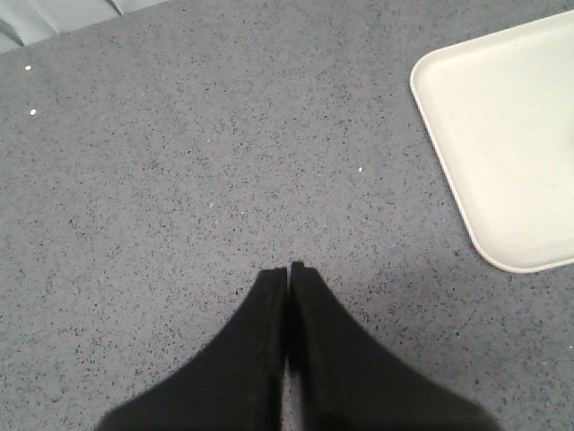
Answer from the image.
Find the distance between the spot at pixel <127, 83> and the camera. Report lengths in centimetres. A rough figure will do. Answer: 52 cm
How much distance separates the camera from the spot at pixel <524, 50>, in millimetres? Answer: 415 mm
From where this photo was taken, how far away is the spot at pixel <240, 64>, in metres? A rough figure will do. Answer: 0.49 m
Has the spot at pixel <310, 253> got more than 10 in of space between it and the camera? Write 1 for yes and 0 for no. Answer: 1
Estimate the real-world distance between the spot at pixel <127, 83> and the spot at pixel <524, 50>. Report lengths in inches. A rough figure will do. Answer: 17 in
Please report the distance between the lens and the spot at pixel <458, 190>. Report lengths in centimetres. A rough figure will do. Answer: 37 cm
